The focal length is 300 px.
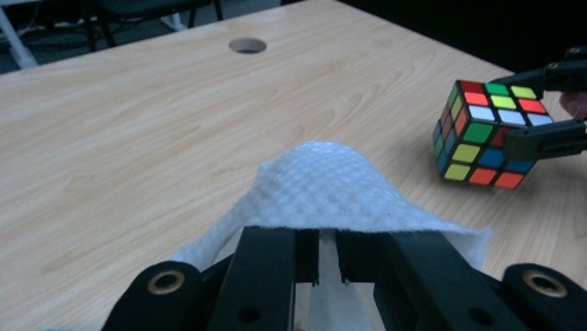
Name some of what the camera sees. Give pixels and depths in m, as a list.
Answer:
- white paper towel (326, 187): 0.084 m
- cube (486, 130): 0.198 m

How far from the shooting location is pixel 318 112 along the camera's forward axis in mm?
304

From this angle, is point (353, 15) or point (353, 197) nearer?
point (353, 197)

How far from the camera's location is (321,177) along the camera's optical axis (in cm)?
8.8

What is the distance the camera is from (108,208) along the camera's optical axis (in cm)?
20.7

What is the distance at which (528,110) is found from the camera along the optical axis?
0.203 metres

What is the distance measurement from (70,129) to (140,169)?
0.280 ft

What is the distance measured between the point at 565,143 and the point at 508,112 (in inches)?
1.41

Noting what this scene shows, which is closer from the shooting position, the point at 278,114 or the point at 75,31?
the point at 278,114

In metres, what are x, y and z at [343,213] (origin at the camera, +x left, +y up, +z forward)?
(-0.013, -0.012, 0.076)

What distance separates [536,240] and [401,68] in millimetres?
251

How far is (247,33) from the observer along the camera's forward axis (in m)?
0.422

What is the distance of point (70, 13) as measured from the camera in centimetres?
160.1

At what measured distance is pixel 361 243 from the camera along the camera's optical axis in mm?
75

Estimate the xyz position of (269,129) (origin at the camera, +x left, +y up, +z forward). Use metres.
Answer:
(0.022, 0.033, 0.280)

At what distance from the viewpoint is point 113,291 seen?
16.9 centimetres

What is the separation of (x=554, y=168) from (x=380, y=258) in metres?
0.302

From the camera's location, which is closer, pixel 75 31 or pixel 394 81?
pixel 394 81
